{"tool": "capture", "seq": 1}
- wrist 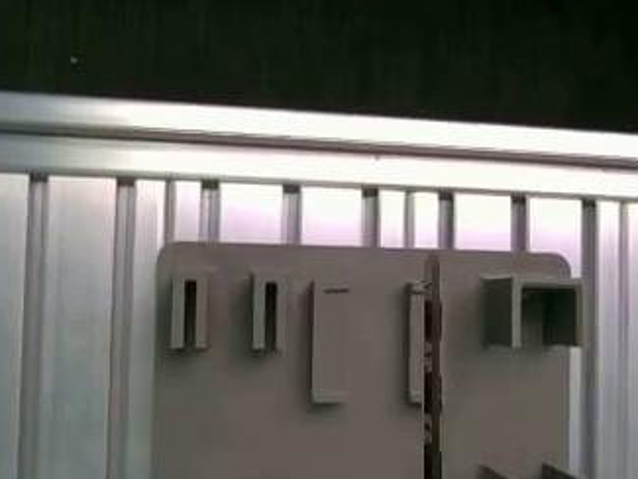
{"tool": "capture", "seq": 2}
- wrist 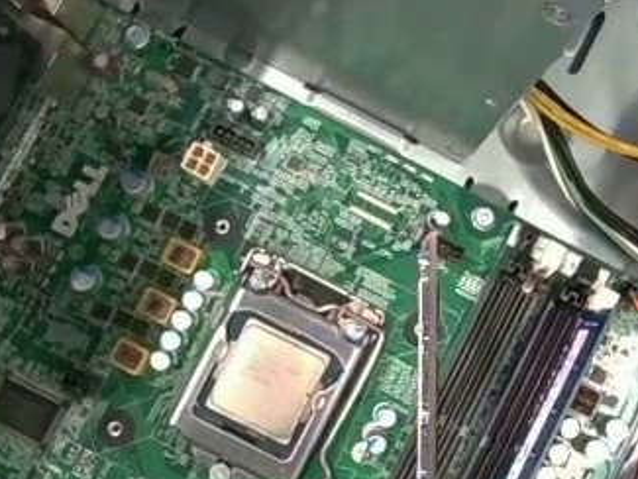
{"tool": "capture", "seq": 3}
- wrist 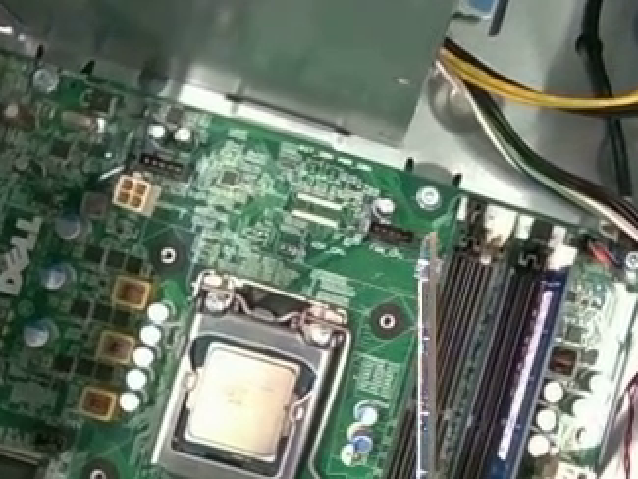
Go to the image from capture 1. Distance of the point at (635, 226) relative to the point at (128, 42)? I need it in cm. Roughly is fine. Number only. 95
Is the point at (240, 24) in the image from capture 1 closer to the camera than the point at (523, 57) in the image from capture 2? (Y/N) N
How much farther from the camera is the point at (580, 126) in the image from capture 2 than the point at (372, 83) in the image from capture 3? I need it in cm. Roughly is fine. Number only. 3
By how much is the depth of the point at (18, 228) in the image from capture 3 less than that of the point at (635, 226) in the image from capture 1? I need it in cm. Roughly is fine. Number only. 14
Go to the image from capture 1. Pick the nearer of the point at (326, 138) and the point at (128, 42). point at (326, 138)
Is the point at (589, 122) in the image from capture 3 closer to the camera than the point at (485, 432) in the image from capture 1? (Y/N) Y
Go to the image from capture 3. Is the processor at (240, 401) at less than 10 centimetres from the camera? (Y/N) N
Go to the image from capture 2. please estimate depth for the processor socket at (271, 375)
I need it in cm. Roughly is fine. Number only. 26
